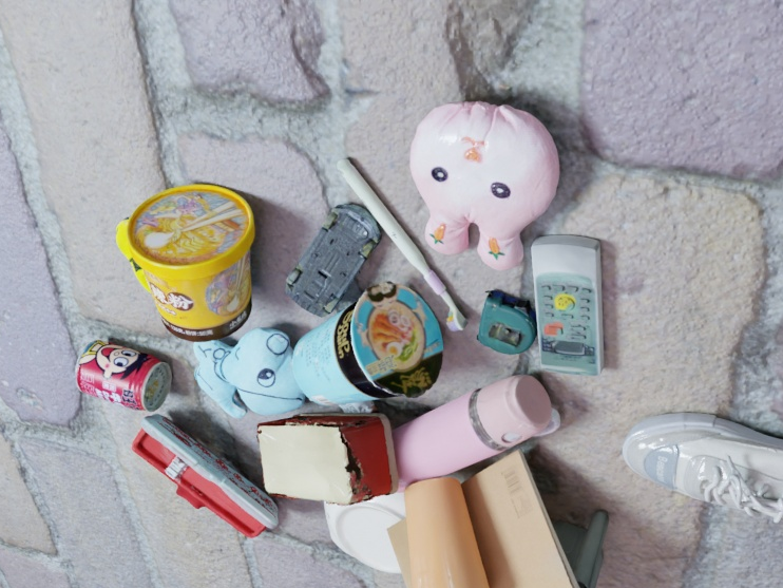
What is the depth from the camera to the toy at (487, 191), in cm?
78.6
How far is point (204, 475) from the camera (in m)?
1.15
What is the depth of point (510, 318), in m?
0.86
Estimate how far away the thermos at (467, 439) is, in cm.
96.2
